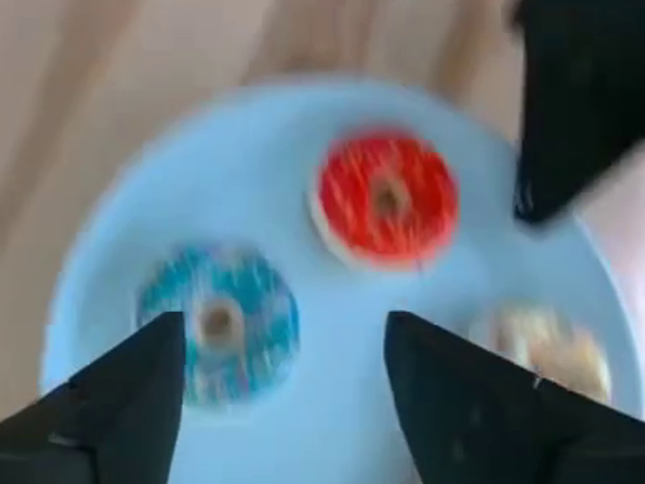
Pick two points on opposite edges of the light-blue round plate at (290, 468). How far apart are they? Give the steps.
Real span ~ 13.3 cm
Opposite edges: (200, 113), (410, 478)
Span in the image = sqrt((410 - 200)**2 + (478 - 113)**2) = 421 px
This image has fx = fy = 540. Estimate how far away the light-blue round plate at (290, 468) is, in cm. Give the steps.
Distance = focal length * real span / span in the image = 540 * 13.3 / 421 = 17.1 cm
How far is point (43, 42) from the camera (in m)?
0.18
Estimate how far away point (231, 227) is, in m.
0.18
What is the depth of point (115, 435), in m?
0.06
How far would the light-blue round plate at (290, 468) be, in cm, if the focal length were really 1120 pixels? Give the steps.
Distance = focal length * real span / span in the image = 1120 * 13.3 / 421 = 35.4 cm
